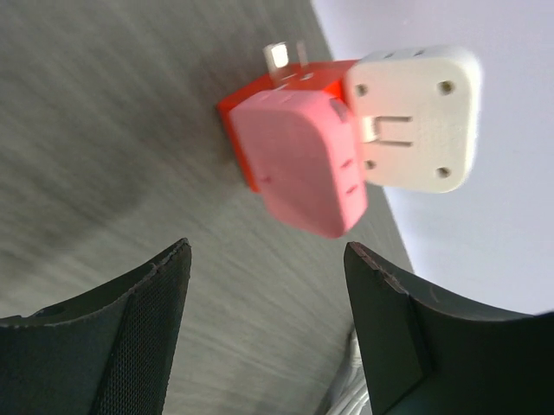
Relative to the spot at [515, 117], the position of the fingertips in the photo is lower.
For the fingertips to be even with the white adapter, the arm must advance 4.4 cm.
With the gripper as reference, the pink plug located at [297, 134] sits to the right.
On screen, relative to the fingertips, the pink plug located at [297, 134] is higher.
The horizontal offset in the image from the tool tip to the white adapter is 6.1 cm to the right.
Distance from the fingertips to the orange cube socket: 8.7 cm.
